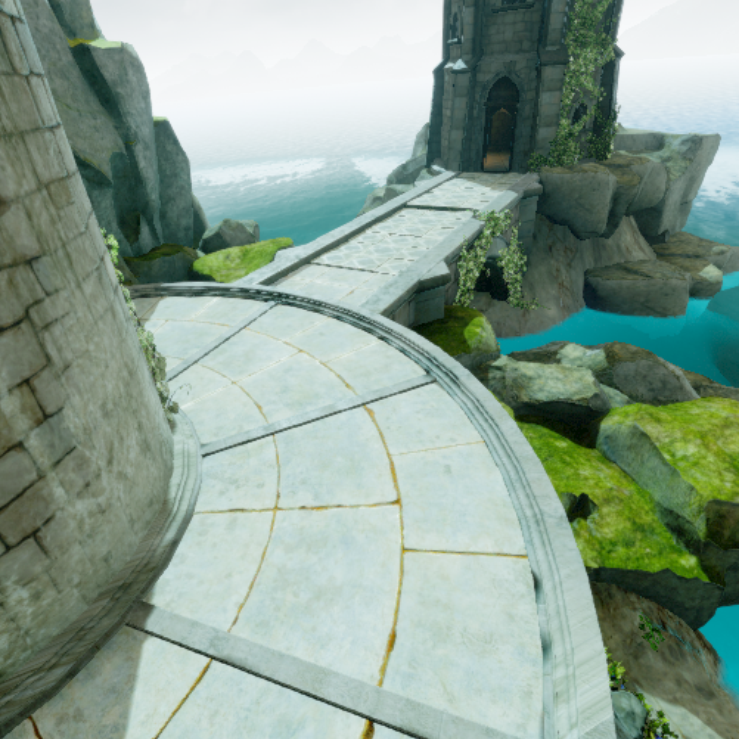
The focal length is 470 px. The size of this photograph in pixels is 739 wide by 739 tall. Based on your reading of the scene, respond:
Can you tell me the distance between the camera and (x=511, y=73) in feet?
63.6

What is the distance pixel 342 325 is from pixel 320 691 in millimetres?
6656

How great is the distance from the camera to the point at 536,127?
64.1ft

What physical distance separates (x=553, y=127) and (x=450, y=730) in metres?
21.3

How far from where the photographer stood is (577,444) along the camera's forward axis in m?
10.2

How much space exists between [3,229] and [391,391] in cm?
519

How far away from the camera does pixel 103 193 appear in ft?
37.8

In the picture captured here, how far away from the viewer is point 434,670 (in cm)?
388

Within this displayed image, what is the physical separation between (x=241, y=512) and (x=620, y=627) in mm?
6428

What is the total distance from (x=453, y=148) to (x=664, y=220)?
36.7 feet

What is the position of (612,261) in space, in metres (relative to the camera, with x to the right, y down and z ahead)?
(10.50, -4.65, 21.40)

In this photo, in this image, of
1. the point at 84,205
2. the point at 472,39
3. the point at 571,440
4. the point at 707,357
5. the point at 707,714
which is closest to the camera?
the point at 84,205

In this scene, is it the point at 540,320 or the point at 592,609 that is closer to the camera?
the point at 592,609

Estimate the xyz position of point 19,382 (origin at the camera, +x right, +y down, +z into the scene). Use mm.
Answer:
(-2623, 101, 3371)

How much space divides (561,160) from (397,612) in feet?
66.5

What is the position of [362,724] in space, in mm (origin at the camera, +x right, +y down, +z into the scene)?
(-66, 2731, 3552)

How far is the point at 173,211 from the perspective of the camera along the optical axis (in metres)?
15.3

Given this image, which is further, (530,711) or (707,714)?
(707,714)

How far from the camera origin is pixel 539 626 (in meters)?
4.16

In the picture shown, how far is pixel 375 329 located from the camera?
9009 millimetres

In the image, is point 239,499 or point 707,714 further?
point 707,714

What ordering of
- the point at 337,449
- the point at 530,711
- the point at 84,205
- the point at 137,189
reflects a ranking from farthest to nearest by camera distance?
the point at 137,189 → the point at 337,449 → the point at 84,205 → the point at 530,711

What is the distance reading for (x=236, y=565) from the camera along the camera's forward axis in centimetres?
478
